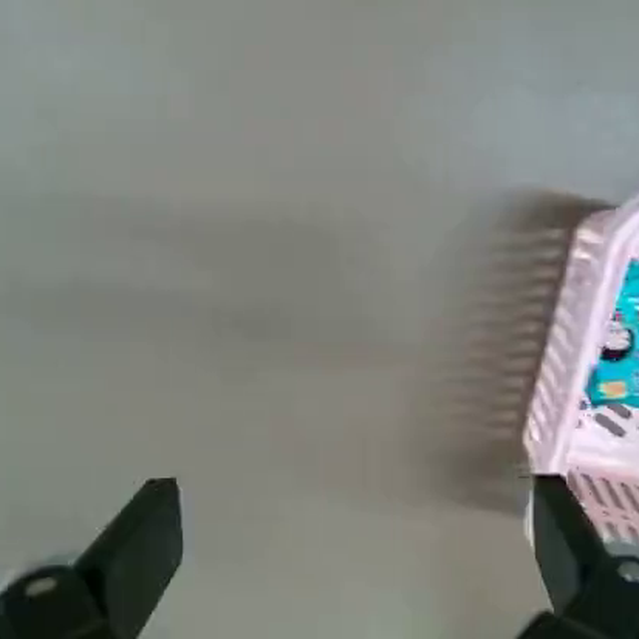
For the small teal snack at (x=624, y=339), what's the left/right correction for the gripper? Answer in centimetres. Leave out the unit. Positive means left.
-19.5
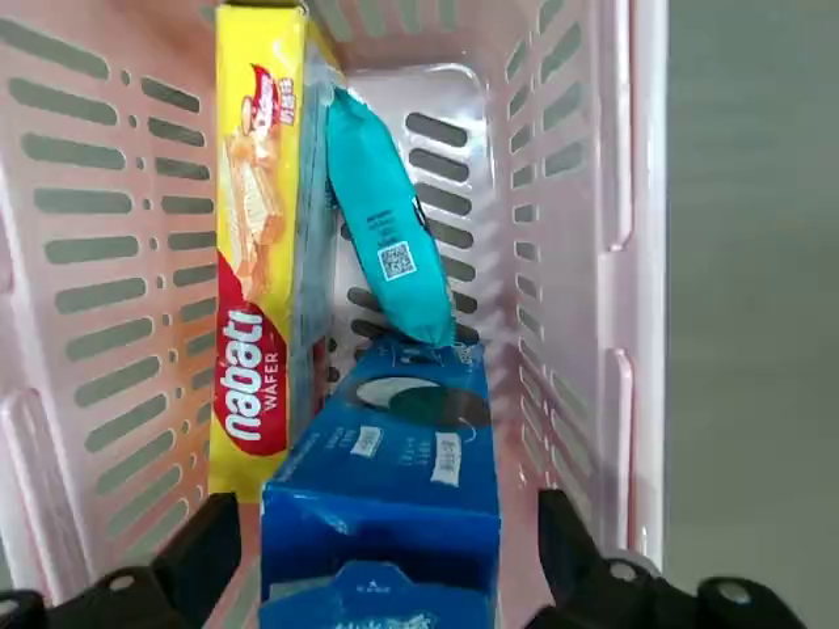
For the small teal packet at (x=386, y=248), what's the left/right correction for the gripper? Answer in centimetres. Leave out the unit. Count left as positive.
+0.8
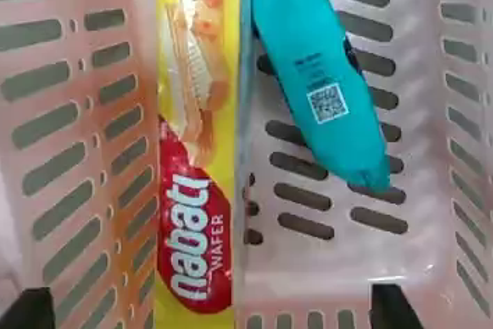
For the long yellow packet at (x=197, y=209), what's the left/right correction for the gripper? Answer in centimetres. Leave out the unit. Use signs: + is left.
+1.1
